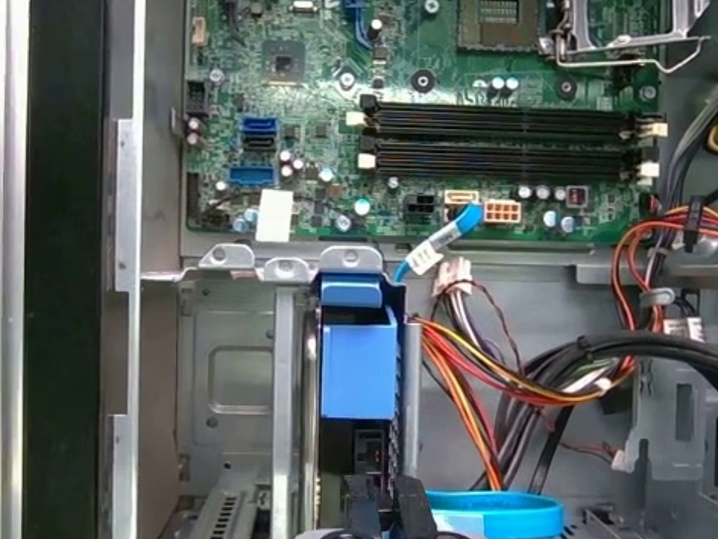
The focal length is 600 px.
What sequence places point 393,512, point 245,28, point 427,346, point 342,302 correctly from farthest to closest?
point 245,28 → point 427,346 → point 342,302 → point 393,512

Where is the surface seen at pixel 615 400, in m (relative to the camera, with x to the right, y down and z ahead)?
(0.140, 0.072, 0.331)

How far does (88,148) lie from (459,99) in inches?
8.36

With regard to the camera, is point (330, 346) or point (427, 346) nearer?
point (330, 346)

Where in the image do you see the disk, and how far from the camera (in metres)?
(355, 362), 0.168 metres

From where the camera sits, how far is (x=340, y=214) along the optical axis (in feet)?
1.011

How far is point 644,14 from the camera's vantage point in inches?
12.53

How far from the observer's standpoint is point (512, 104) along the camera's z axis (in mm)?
315

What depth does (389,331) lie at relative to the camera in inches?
6.66

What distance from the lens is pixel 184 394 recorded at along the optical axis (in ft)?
1.034

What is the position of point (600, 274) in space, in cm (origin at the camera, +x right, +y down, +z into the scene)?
(12.8, 0.2, 32.2)

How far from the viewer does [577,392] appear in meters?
0.266

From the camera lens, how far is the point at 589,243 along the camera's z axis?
323 mm

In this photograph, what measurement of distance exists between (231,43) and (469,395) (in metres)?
0.208

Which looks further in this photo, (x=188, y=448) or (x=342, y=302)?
(x=188, y=448)

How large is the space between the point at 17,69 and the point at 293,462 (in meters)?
0.272

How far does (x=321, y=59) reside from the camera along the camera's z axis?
308mm

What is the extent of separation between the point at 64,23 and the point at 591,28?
26.6 centimetres
